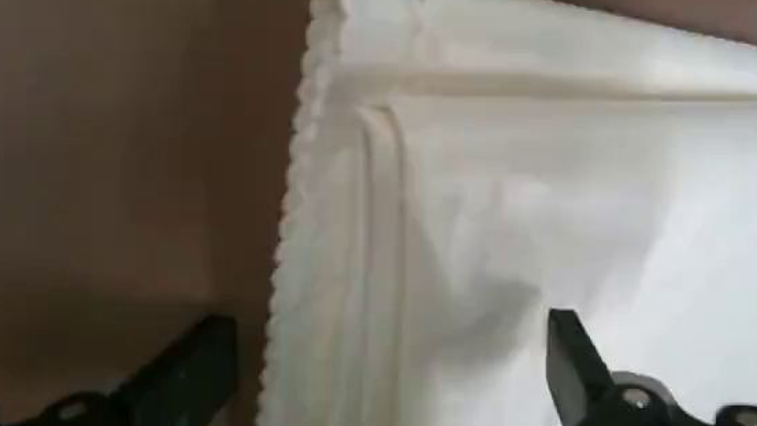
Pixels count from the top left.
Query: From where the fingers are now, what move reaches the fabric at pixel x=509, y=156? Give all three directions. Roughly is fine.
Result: right by 1 inch / up by 2 inches / back by 0 inches
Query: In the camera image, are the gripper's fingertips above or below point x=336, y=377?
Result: above
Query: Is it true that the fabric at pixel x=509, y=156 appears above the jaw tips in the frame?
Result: yes
